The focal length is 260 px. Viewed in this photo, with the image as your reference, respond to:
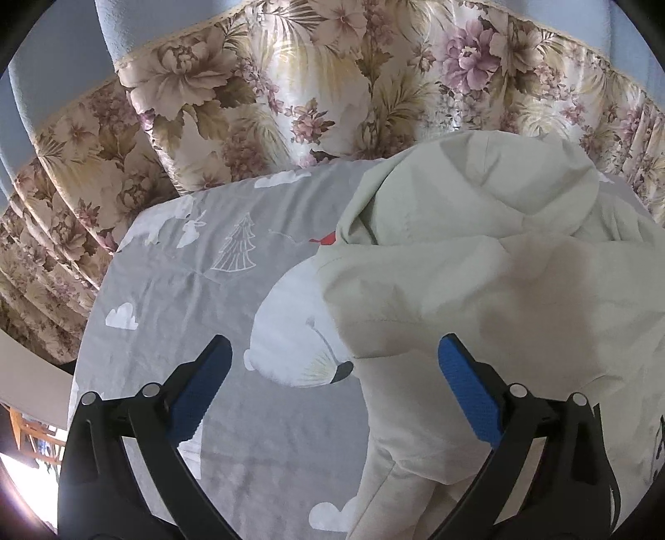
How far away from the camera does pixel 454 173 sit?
0.567 feet

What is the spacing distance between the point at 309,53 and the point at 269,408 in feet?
1.099

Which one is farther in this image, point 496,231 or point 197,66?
point 197,66

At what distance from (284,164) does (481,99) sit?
1.068ft

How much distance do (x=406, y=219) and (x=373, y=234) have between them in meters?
0.028

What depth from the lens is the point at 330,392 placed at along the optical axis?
0.162 metres

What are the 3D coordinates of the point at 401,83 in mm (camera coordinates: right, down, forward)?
(112, -297, 331)

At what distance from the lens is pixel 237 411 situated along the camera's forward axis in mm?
159

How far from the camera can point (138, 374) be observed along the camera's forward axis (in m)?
0.181

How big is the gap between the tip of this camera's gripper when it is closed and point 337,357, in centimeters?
5.6

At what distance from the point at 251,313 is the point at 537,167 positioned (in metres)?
0.284

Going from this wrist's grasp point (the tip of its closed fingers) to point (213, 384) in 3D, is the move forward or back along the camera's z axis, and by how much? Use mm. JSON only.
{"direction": "back", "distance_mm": 44}

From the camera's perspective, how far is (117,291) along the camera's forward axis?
9.94 inches

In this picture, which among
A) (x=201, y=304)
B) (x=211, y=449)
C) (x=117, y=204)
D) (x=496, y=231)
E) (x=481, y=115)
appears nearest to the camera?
(x=211, y=449)

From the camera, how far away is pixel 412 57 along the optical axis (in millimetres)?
284

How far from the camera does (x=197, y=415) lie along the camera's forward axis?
0.070 meters

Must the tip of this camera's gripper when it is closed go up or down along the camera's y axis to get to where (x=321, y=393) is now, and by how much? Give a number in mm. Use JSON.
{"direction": "down", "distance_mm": 54}

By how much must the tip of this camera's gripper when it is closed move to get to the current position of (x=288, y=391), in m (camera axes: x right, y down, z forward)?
(-0.031, 0.055, 0.035)

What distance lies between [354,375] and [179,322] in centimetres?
17.0

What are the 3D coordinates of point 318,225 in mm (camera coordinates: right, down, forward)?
(-15, -41, 258)

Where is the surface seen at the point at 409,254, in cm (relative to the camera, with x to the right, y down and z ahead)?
(5.2, -0.8, 17.0)

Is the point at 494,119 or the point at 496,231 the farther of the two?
the point at 494,119

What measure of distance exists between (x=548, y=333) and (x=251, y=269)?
0.265 m

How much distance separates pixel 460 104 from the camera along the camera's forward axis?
297 millimetres

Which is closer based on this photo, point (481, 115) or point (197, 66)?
point (197, 66)

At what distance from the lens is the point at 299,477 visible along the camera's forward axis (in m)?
0.126

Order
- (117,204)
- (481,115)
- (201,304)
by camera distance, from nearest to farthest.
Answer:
(201,304) < (481,115) < (117,204)
